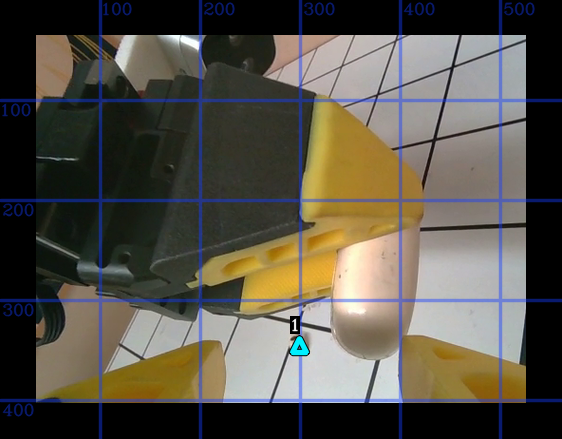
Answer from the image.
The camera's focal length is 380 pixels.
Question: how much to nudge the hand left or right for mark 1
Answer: left: 5mm

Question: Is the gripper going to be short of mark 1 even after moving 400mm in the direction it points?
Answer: no

